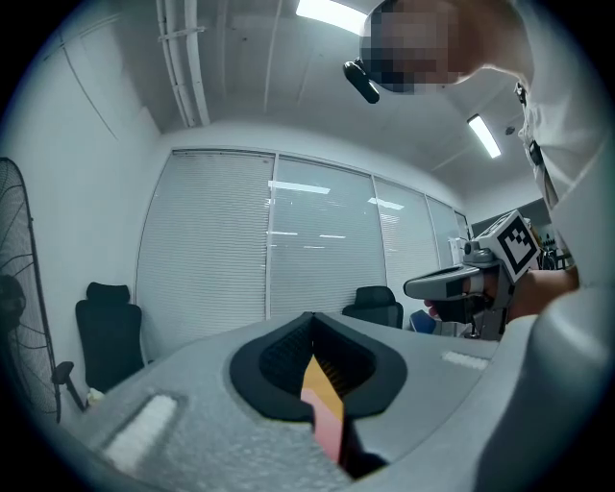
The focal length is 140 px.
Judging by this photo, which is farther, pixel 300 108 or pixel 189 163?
pixel 300 108

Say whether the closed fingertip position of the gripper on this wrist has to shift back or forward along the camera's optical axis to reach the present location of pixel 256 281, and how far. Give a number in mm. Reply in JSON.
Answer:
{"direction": "forward", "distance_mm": 881}

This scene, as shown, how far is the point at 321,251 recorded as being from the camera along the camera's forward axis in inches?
46.15

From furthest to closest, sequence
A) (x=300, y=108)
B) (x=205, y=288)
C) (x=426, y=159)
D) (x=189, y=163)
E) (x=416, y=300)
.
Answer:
(x=426, y=159)
(x=300, y=108)
(x=416, y=300)
(x=189, y=163)
(x=205, y=288)

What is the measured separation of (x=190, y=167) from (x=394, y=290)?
7.424 feet

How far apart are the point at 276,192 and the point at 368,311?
1.251m

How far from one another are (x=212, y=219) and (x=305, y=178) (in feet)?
2.864

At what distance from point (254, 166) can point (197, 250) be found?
0.856 meters

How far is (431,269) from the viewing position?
4.978ft

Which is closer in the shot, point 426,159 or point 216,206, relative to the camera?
point 216,206

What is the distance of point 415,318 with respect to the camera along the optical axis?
44.59 inches

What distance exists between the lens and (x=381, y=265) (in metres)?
1.300

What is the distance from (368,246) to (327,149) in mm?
1136

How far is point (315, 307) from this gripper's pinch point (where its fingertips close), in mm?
1053

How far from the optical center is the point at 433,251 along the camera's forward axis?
159.8 cm

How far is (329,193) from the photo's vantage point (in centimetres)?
131.6

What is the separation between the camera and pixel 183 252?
2.881 feet

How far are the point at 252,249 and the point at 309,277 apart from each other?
19.08 inches

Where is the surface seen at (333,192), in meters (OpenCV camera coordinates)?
(0.251, -0.484, 1.332)

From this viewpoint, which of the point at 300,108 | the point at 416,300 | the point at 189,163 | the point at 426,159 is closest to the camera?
the point at 189,163

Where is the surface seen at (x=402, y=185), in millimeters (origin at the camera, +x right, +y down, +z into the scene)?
(1251, -760, 1651)

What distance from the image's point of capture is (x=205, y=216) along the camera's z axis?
0.979m

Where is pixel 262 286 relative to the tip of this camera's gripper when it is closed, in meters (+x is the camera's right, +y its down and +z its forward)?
(-0.331, 0.262, 0.884)

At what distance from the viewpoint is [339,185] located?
136.9cm

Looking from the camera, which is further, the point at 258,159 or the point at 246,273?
the point at 258,159

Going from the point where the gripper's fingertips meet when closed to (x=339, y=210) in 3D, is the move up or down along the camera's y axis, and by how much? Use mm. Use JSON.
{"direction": "up", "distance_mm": 352}

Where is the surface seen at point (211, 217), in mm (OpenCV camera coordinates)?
(-739, -197, 993)
